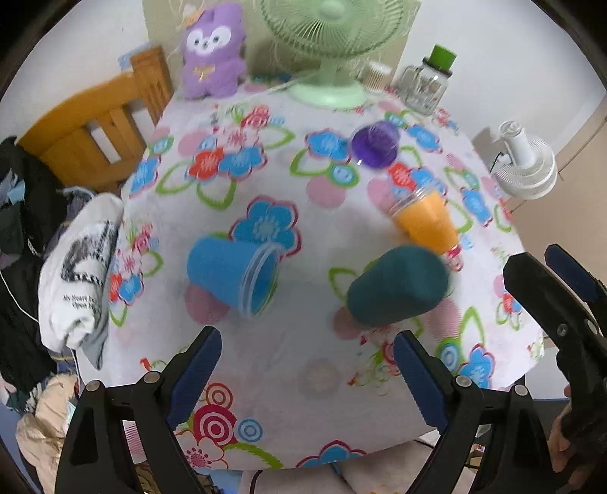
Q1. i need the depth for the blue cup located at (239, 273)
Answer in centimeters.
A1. 18.5 centimeters

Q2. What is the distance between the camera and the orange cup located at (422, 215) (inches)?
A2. 9.7 inches

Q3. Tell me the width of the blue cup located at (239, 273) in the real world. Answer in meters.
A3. 0.057 meters

